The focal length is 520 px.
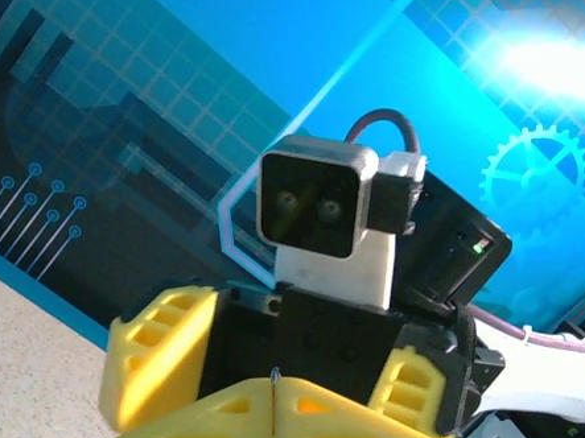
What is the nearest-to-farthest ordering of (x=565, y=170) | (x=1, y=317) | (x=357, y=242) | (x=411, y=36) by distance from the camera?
(x=357, y=242), (x=1, y=317), (x=411, y=36), (x=565, y=170)

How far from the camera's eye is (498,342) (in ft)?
1.22

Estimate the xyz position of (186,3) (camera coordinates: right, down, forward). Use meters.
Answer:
(-0.131, -0.267, 0.629)

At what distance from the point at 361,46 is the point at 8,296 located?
554mm

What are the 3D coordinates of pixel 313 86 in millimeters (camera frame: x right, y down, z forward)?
(27, -172, 671)

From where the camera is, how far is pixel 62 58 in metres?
0.64

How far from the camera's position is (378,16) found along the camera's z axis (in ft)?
2.13

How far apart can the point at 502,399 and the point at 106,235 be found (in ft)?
1.79

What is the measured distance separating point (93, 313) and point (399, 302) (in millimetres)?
591

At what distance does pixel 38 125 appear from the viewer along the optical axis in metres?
0.66

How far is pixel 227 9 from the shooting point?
63.4cm

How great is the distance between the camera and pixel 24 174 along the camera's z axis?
678 millimetres

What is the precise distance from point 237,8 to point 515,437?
0.56 meters

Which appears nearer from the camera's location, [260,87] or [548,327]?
[260,87]

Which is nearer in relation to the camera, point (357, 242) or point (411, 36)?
point (357, 242)

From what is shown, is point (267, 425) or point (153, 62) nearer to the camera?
point (267, 425)

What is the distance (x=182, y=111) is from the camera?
2.197 ft

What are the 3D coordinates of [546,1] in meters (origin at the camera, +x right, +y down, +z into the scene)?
(0.320, -0.275, 0.661)

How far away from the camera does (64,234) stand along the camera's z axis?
0.71 metres

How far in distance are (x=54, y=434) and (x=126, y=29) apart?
480mm

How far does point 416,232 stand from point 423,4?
47.9 cm

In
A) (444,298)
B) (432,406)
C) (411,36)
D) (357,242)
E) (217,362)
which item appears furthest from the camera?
(411,36)

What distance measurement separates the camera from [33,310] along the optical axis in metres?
0.65
